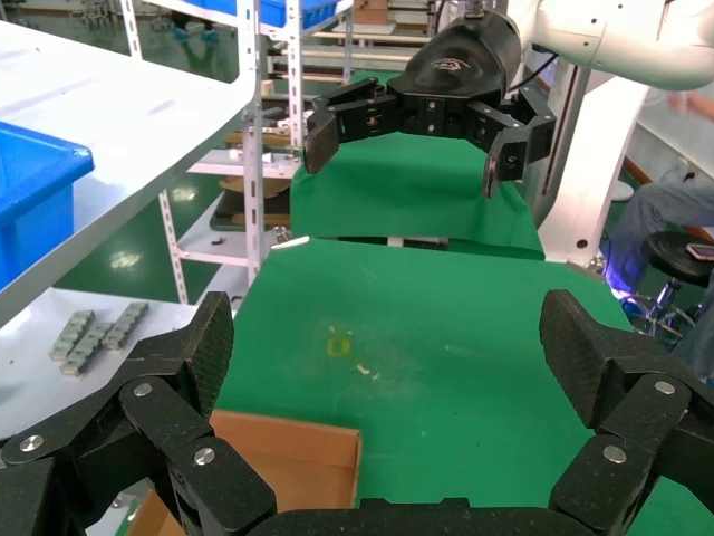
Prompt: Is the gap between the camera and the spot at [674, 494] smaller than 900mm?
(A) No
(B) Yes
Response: (B) Yes

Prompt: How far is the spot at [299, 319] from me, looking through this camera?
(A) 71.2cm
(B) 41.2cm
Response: (A) 71.2cm

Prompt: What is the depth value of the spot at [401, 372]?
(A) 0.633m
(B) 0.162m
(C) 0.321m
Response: (A) 0.633m

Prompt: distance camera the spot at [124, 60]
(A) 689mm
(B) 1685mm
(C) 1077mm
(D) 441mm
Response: (A) 689mm

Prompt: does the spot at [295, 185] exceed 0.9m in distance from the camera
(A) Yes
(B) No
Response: (A) Yes

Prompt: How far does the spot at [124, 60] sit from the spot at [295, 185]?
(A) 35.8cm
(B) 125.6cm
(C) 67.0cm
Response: (C) 67.0cm

